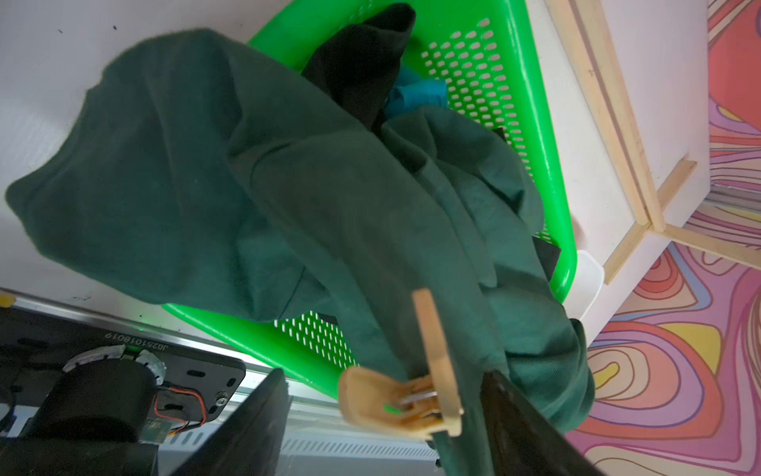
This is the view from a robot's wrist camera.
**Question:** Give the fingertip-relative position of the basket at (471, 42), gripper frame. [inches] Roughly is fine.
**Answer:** 3 right / 5 up / 6 forward

